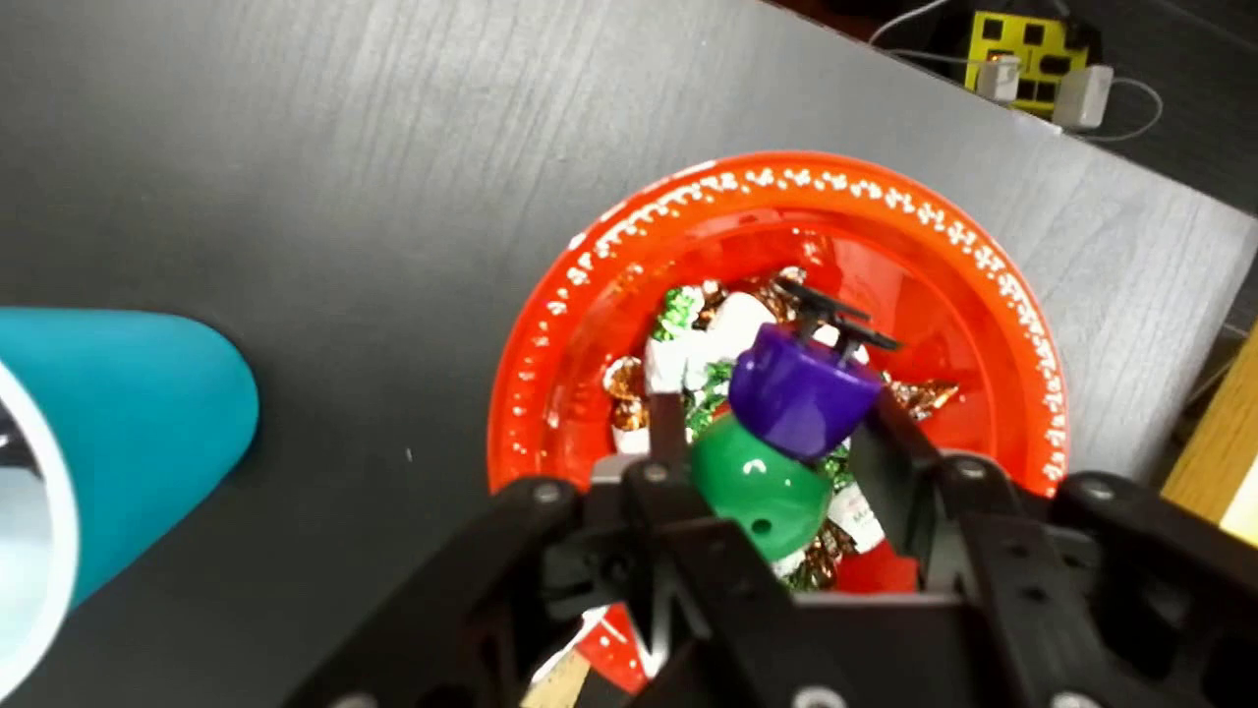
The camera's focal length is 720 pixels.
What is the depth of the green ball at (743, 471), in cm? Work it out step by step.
Physical span ≈ 3.2 cm
Edge pixels: (701, 434), (814, 535)
Span in pixels = √((814 − 701)² + (535 − 434)²) = 152 px
Distance from the camera = focal length × physical span ÷ span in pixels = 720 × 3.2 ÷ 152 = 15.2 cm
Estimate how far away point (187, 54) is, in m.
0.24
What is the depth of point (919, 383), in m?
0.24
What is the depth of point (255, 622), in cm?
26.4
